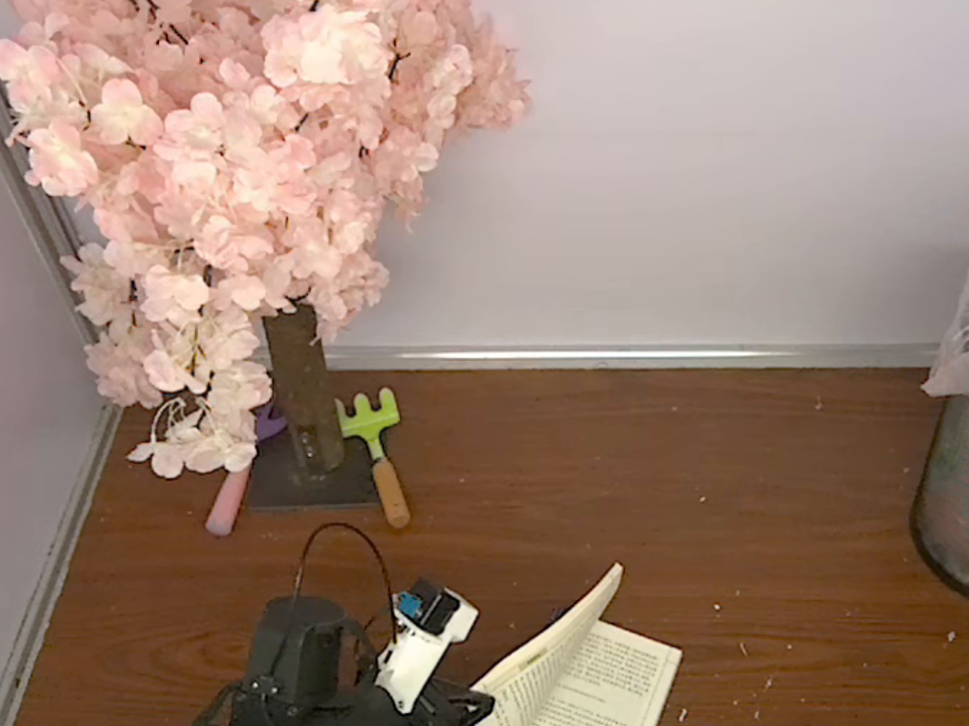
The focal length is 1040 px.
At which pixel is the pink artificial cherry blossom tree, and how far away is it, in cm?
(248, 73), 66.0 cm
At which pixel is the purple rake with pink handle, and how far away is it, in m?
(221, 520), 1.074 m
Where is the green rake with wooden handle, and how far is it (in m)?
(366, 421), 1.164 m
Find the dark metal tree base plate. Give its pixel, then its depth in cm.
(277, 483), 112.8 cm
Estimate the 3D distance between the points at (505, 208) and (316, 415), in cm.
46.9
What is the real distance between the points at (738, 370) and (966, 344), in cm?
37.6
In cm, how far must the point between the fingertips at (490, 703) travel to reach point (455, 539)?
28.0
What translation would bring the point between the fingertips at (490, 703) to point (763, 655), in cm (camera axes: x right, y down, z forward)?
25.2, -1.1, 14.6
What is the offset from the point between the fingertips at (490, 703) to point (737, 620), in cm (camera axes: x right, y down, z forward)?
23.3, -3.9, 17.4
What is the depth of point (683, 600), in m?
1.021
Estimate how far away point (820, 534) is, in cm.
107.5
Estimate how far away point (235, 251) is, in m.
0.650
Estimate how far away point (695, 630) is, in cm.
100.5
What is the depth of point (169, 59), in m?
0.754
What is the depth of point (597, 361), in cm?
126.0
